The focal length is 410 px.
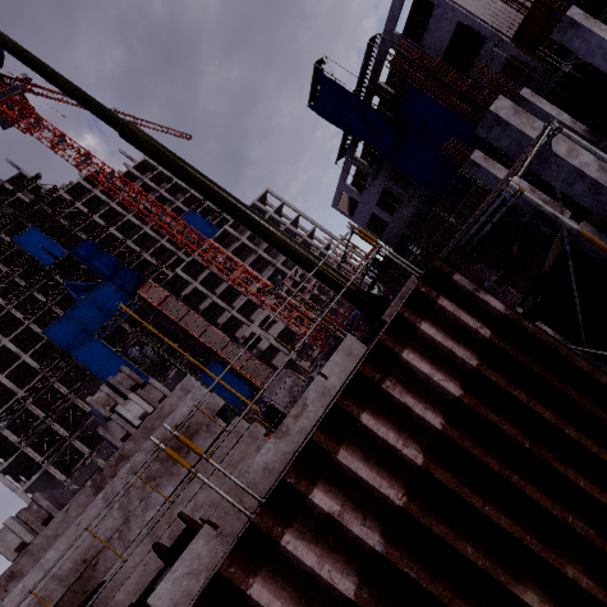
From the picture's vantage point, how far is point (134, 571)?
6.49 meters

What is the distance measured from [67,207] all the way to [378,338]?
85.9 meters

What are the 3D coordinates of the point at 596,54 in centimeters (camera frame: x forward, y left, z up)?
(1009, -764, 650)

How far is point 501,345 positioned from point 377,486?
256cm

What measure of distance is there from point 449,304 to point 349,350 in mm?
1669

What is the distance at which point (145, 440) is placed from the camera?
7.36 meters

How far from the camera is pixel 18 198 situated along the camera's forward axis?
83.3m

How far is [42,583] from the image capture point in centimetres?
635

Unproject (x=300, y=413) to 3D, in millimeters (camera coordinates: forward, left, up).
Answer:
(5572, 16, -1504)

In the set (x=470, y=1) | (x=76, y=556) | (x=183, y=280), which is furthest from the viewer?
(x=183, y=280)

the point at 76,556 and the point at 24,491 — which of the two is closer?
the point at 76,556

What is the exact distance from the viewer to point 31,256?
7251cm

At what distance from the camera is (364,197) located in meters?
43.0

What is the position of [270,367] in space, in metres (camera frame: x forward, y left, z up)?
(70.43, 5.40, -10.99)

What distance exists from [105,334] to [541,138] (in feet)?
228

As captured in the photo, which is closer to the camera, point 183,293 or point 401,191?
point 401,191

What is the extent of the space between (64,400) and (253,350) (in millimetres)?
26654

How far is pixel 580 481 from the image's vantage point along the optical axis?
15.4ft

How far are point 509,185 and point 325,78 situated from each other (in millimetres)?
32932

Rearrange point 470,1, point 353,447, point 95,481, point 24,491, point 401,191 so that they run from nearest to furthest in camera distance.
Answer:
point 353,447, point 95,481, point 470,1, point 401,191, point 24,491

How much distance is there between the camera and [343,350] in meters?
6.25

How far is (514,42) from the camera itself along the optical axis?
2461cm

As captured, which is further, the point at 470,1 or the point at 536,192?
the point at 470,1
